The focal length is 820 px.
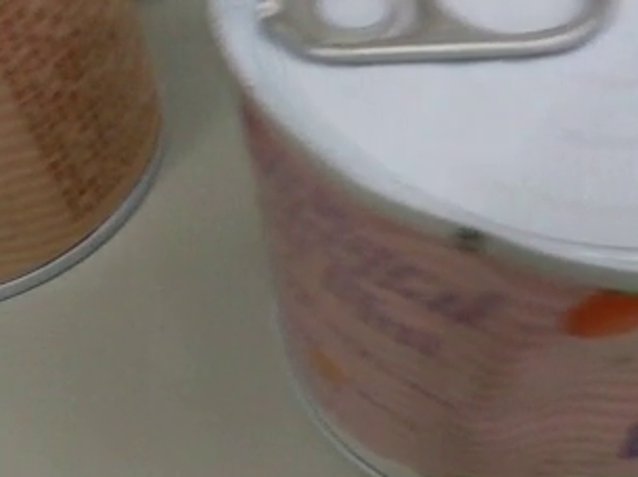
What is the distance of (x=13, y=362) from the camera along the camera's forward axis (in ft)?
0.414

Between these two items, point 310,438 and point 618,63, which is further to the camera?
point 310,438

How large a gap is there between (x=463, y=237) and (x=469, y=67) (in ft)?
0.058

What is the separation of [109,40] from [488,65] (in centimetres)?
7.3

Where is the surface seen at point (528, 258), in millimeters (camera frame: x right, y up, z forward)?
(16, -2, 60)

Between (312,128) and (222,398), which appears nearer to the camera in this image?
(312,128)

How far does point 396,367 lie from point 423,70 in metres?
0.030

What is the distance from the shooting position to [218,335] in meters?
0.127

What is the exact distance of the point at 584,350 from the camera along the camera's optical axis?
68mm

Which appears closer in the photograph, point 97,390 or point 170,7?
point 97,390

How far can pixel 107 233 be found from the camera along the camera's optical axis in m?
0.139

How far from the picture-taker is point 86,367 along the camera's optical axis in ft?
0.409

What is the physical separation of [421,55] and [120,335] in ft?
0.248

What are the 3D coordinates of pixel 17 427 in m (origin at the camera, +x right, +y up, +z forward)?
(-0.044, -0.028, 0.119)

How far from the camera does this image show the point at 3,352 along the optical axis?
0.127m

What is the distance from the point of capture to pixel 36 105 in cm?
11.6

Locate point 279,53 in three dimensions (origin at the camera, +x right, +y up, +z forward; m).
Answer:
(-0.003, 0.016, 0.072)

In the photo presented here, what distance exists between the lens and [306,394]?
116mm

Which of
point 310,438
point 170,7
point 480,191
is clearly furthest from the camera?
point 170,7

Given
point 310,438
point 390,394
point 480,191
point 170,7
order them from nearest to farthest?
1. point 480,191
2. point 390,394
3. point 310,438
4. point 170,7

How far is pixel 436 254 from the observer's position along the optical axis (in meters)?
0.064
